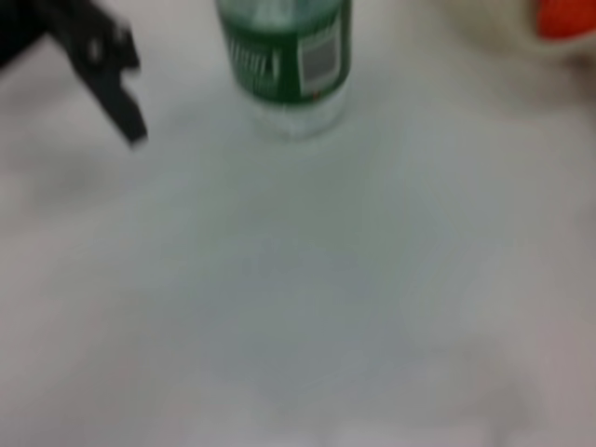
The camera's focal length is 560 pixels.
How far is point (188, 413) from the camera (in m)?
0.230
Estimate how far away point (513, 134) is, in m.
0.282
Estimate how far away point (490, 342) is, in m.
0.237
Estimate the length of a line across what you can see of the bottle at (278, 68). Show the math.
Physical span ≈ 5.4 cm
Edge pixels: (233, 68), (349, 68)
Span in the image = 349 - 233 = 116 px
